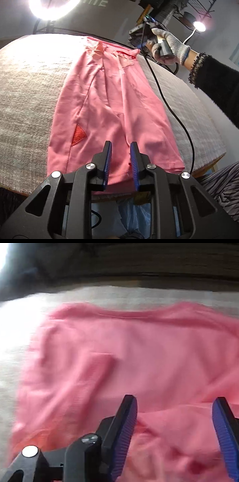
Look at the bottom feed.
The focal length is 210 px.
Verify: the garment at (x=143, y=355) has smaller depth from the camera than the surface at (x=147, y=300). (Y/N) Y
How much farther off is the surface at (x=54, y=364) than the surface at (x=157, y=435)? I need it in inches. 3.4in
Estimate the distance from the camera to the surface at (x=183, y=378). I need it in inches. 7.8in
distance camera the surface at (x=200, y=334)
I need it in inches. 8.3in
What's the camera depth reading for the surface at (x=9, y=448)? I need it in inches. 8.6in
